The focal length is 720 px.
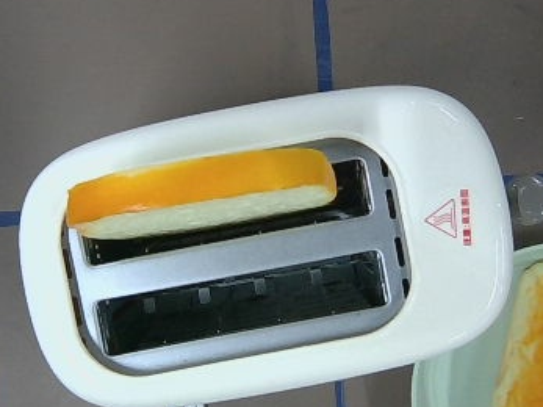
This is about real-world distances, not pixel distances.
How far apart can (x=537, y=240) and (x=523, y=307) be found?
0.169ft

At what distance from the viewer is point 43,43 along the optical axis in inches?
18.47

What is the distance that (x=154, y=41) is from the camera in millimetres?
470

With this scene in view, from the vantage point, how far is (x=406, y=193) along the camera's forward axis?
1.052ft

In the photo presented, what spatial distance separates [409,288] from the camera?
329mm

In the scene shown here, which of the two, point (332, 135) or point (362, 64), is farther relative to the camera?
point (362, 64)

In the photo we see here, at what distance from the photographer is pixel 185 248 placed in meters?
0.33

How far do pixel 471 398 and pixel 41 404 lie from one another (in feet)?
0.97

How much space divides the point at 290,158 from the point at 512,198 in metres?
0.14

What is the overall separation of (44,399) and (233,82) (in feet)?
0.83

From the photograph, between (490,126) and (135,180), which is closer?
(135,180)

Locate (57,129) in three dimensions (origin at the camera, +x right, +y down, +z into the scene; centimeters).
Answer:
(-14.1, -4.9, 47.6)

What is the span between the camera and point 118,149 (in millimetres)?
320

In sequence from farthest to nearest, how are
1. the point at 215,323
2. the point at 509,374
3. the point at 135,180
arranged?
the point at 509,374 > the point at 215,323 > the point at 135,180

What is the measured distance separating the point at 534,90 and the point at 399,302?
226mm

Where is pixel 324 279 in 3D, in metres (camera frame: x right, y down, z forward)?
(0.026, 0.037, 0.352)

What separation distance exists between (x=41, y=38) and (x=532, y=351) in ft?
1.22

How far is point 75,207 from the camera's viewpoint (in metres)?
0.26

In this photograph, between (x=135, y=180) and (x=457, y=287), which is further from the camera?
(x=457, y=287)

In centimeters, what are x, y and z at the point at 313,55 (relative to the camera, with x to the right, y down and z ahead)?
(2.8, -9.7, 47.4)

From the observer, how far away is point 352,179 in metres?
0.33

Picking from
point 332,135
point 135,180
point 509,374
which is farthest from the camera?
point 509,374

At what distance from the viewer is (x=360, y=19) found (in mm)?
472
